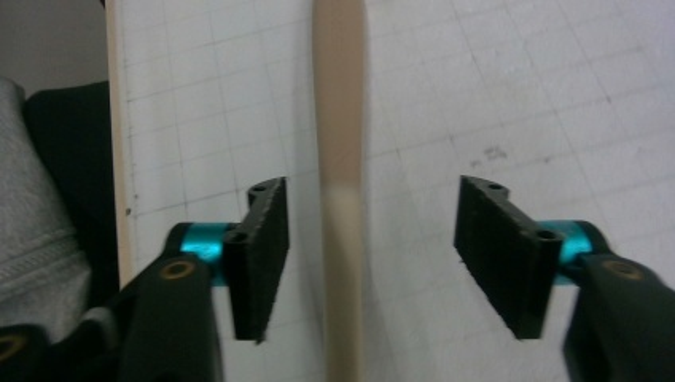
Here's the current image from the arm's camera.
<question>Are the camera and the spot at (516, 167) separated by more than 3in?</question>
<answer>Yes</answer>
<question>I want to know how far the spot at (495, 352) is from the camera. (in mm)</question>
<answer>Around 124mm</answer>
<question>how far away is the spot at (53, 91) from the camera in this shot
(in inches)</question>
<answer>Around 11.3in</answer>
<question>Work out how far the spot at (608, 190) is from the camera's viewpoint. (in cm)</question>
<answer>Around 13.6cm</answer>
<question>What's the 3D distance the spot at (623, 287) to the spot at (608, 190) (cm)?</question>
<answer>Around 9.7cm</answer>
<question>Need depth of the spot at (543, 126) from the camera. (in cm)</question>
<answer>Around 14.5cm</answer>
